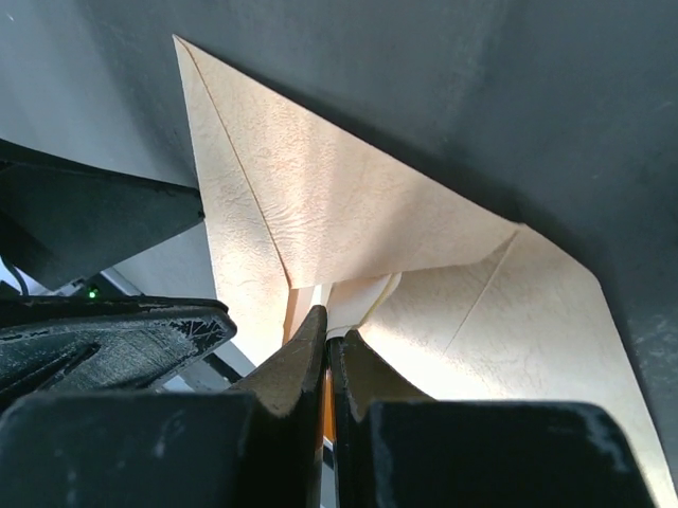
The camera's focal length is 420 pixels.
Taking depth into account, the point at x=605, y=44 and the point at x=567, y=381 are 0.079 m apart.
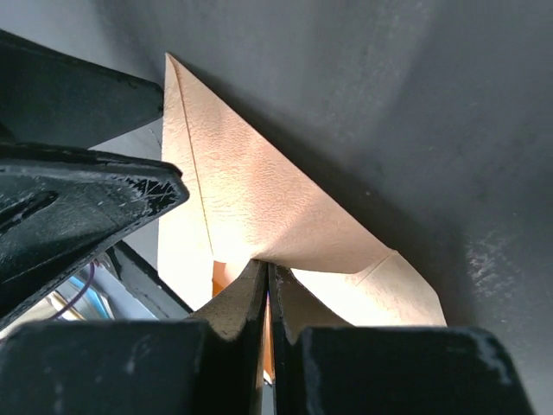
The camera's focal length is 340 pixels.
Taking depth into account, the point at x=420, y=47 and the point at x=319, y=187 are 0.052 m apart.
